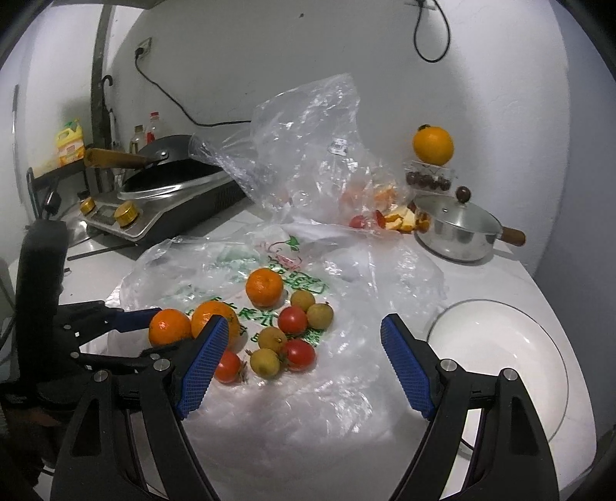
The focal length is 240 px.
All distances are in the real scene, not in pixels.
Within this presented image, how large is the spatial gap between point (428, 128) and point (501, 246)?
0.298 meters

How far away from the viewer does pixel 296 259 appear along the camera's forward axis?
29.2 cm

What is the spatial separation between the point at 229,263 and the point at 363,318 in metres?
0.188

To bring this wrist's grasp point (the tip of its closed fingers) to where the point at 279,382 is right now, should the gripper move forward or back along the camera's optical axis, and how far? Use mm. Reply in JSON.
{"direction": "forward", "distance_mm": 40}

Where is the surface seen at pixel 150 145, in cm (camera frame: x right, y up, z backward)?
(-37.7, 26.1, -45.1)

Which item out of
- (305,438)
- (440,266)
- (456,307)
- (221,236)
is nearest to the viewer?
(305,438)

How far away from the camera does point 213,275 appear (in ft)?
0.944

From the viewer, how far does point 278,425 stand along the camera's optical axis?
13.7 centimetres

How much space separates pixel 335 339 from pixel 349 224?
208 mm

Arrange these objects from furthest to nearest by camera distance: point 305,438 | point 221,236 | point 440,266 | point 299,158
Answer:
point 221,236 → point 299,158 → point 440,266 → point 305,438

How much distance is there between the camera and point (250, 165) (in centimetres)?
43.1

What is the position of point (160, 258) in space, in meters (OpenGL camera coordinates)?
(-0.175, -0.008, -0.252)

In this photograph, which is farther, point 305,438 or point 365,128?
point 365,128

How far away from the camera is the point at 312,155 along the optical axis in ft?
1.153

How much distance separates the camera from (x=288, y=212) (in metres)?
0.301

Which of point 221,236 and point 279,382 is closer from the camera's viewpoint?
point 279,382

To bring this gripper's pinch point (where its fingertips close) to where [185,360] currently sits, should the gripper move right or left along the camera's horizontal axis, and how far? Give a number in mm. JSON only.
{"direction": "left", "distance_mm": 47}

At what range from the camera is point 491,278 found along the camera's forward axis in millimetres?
285

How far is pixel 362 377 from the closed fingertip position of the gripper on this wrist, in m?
0.069

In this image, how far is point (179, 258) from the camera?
0.909 ft

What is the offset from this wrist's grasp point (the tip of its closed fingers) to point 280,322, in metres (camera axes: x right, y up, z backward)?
(-0.023, -0.027, -0.080)

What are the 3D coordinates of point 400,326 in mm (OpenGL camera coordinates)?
(46, -35, -102)

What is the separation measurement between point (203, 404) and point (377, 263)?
0.196 m

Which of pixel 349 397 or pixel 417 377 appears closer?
pixel 417 377

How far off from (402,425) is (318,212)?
0.295 meters

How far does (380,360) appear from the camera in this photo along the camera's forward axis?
0.161 meters

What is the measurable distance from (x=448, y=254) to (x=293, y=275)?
0.240 metres
